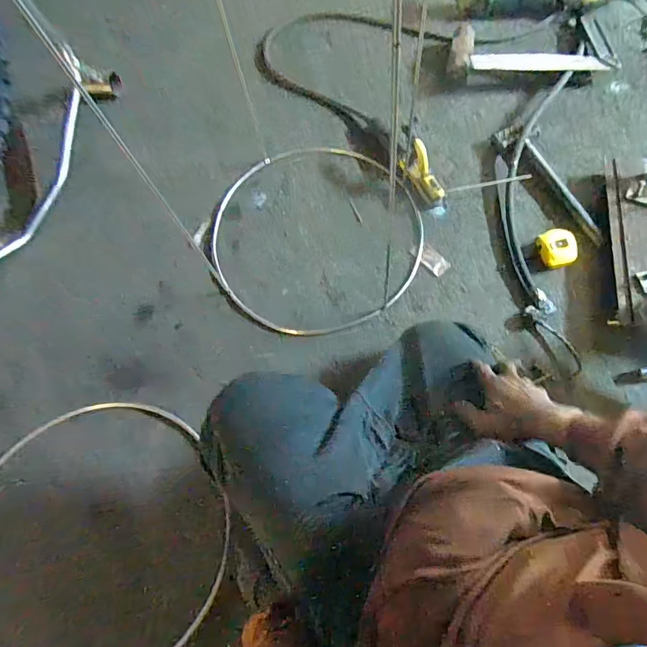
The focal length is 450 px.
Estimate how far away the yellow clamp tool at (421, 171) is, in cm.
91.3
